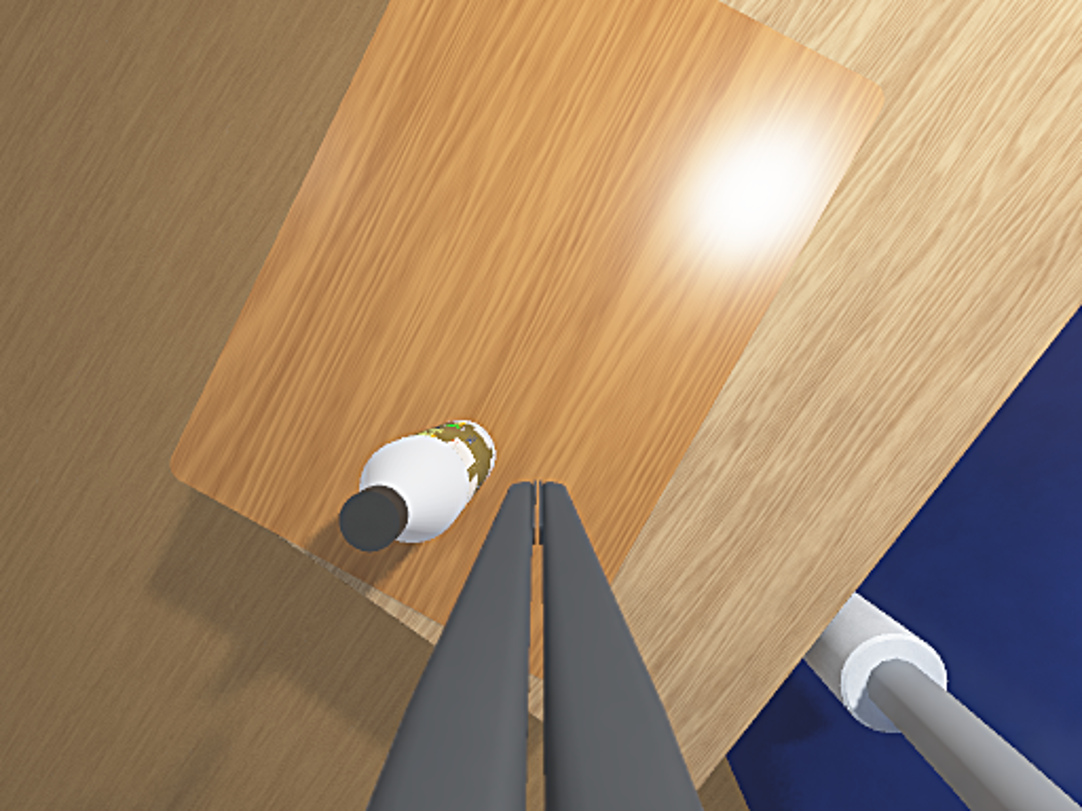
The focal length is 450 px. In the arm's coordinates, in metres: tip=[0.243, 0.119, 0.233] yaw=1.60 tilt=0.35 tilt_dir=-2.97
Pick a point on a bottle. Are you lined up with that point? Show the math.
Bottle: pixel (417, 486)
Where the gripper would land: (554, 414)
Gap right in the image ≈ -0.072 m
Gap up in the image ≈ -0.028 m
Image right, in the arm's axes = (cos(yaw), sin(yaw)) = (cos(1.60), sin(1.60)) = (-0.029, 1.000)
Image up, in the arm's axes = (-sin(yaw), cos(yaw)) = (-1.000, -0.029)
Move = gap right × image right + gap up × image up = -0.072 × (-0.029, 1.000) + (-0.028) × (-1.000, -0.029) = (0.030, -0.071) m
Target = tip + move = (0.243, 0.119) + (0.030, -0.071) = (0.273, 0.048) m
Length of the move = √(0.030² + (-0.071)²) = 0.077 m
Lined up (within 0.02 m)? 0.077 ≥ 0.02, so no
